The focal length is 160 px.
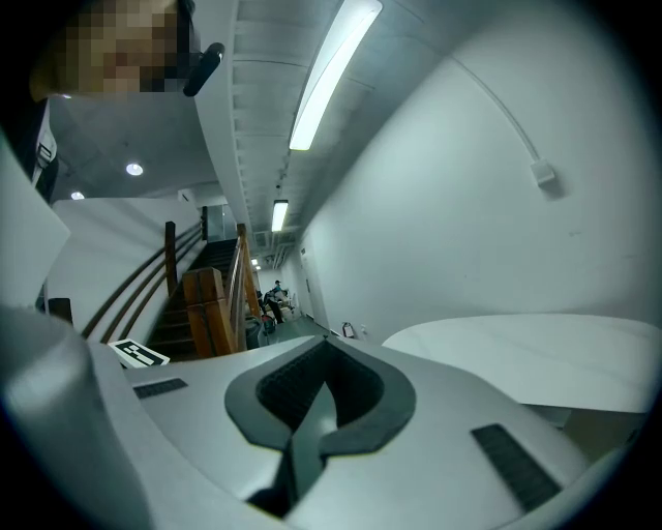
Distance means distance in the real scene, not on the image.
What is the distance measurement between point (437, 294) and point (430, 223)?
459 mm

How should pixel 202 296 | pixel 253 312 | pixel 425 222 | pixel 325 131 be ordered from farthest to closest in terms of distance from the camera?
pixel 253 312, pixel 325 131, pixel 425 222, pixel 202 296

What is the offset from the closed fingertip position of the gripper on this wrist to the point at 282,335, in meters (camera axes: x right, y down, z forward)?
(-1.087, 1.642, 3.154)

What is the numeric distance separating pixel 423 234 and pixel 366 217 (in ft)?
2.014

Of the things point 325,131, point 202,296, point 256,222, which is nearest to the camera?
point 202,296

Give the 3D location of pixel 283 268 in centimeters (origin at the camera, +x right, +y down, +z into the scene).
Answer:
(-162.8, 25.5, 524.3)

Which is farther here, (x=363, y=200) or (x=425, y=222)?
(x=363, y=200)

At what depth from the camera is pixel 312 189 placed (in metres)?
2.496

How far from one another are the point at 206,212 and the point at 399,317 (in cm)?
583.1

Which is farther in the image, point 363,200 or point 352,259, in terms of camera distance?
point 352,259

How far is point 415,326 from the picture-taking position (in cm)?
78.5

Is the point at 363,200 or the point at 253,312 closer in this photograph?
the point at 363,200

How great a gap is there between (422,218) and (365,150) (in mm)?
846

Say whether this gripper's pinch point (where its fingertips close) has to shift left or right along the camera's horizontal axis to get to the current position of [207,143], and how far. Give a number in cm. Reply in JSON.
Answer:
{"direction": "left", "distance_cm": 99.5}

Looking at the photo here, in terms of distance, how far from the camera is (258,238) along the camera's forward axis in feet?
12.869

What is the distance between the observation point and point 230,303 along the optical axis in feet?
3.199

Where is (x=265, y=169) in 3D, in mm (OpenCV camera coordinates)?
(-836, -1169, 1731)

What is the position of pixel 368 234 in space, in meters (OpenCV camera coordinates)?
(0.356, -0.254, 1.445)

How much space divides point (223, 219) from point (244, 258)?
16.104 ft

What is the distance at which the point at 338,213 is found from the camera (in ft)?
6.173

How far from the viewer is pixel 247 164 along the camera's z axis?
154.7cm

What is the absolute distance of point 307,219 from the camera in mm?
2983

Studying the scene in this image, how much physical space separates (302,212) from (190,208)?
3231mm

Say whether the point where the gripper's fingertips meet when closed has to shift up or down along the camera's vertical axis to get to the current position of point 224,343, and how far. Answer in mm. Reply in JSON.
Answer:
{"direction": "down", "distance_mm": 319}

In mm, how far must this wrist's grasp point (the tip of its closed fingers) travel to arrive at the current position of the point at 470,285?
960

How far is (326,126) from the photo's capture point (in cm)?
130.9

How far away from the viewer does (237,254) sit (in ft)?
5.594
